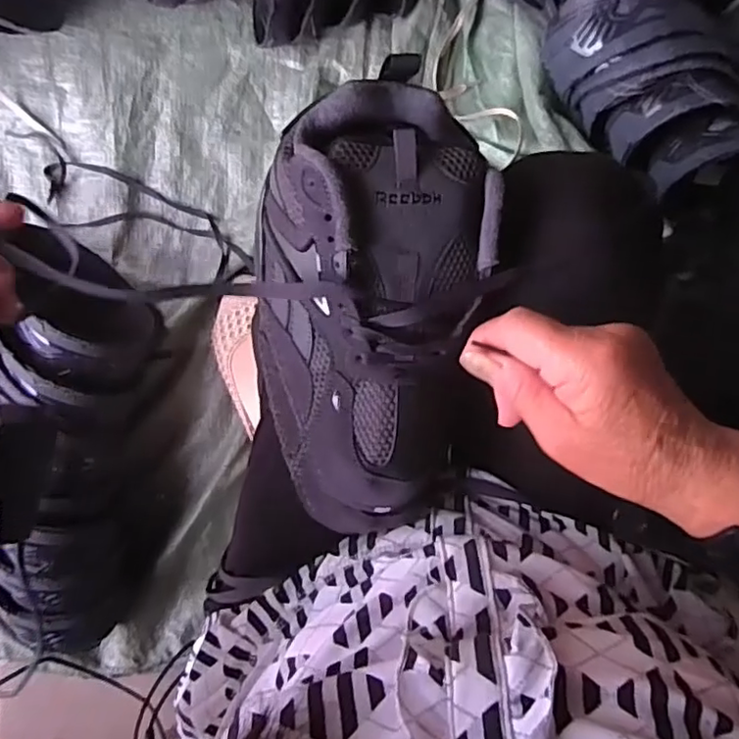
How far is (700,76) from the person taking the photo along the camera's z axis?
61.8 centimetres

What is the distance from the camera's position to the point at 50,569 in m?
0.653

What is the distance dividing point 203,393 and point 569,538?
1.709 ft

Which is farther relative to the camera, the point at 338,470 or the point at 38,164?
the point at 38,164

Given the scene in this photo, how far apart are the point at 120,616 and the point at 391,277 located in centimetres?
61.9

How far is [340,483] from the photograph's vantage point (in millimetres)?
344

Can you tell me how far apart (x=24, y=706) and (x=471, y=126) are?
962 mm

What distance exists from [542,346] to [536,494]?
0.452ft

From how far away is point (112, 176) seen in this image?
750mm

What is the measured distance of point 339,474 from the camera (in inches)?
13.42

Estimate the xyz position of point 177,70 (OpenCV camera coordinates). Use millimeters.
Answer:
(-233, -364, 747)

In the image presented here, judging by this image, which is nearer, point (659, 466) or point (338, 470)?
point (659, 466)

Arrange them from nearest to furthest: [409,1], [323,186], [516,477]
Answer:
[323,186], [516,477], [409,1]

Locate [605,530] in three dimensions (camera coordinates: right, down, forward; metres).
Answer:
(0.137, 0.094, 0.357)

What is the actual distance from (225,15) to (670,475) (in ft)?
2.397

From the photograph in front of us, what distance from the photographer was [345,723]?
24.3cm

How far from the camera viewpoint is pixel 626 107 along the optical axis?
2.158 feet

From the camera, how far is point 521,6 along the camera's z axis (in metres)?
0.727

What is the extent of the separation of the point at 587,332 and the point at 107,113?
69.2 centimetres

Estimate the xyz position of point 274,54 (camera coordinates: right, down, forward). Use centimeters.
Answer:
(-11.4, -37.9, 74.0)

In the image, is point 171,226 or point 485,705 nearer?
point 485,705

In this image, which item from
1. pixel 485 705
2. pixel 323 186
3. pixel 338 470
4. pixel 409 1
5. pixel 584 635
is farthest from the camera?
pixel 409 1

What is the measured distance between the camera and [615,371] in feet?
0.868
